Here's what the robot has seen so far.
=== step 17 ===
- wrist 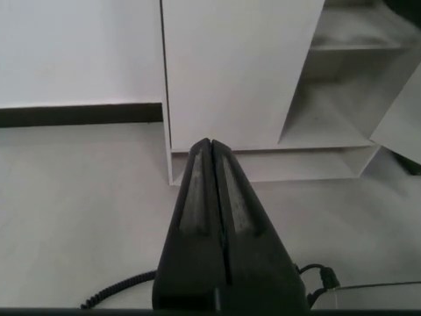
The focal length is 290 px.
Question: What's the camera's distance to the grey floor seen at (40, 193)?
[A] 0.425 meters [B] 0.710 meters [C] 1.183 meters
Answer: [B] 0.710 meters

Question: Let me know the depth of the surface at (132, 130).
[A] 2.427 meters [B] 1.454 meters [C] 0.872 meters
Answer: [C] 0.872 meters

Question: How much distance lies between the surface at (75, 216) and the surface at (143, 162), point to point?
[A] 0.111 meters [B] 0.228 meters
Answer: [B] 0.228 meters

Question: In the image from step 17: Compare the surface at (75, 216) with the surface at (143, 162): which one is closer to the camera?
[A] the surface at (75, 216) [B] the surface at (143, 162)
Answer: [A] the surface at (75, 216)

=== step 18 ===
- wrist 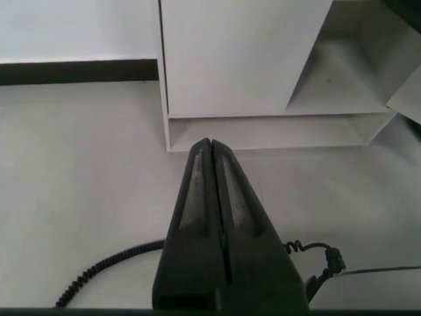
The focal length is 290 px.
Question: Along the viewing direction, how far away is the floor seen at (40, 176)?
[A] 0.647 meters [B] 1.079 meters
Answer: [A] 0.647 meters

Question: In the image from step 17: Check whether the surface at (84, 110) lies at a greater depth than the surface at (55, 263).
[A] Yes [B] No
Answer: [A] Yes

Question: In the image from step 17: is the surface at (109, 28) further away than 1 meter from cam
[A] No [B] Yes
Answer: [A] No

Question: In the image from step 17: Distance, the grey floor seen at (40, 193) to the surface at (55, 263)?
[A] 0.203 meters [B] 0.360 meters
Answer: [A] 0.203 meters

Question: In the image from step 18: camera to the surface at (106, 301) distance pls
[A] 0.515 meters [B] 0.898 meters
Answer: [A] 0.515 meters

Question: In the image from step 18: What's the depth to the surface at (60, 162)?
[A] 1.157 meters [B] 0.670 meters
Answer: [B] 0.670 meters

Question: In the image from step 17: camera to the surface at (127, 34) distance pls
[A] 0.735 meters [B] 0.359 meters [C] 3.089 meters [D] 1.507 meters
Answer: [A] 0.735 meters

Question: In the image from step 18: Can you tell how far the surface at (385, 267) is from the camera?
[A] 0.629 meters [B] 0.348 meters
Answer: [A] 0.629 meters

